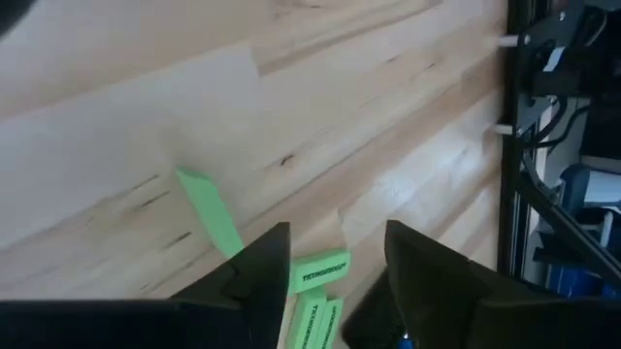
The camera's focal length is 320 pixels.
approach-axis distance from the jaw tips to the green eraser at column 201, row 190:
5.4 centimetres
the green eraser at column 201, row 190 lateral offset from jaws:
left 6.8 centimetres
